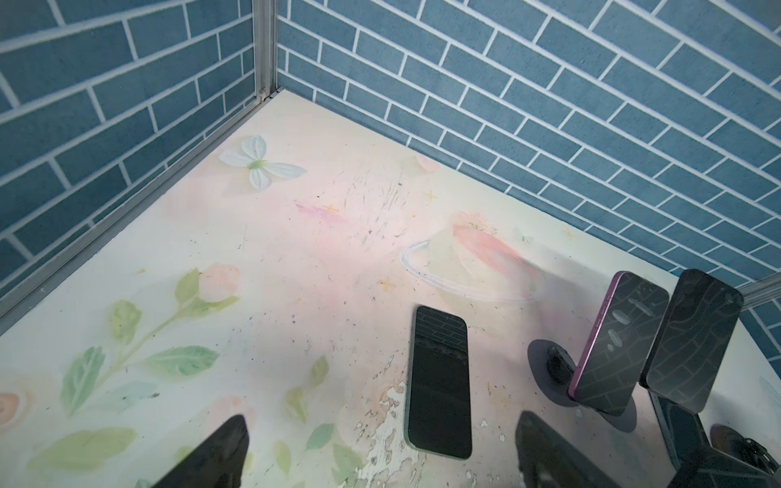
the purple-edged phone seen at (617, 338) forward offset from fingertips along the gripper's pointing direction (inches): 6.9
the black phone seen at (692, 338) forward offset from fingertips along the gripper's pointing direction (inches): 7.2
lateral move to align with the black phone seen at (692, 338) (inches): right: 14.3
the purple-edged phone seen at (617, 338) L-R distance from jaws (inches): right: 10.6
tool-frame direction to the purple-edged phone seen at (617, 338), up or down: down
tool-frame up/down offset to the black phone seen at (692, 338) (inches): down: 4.8
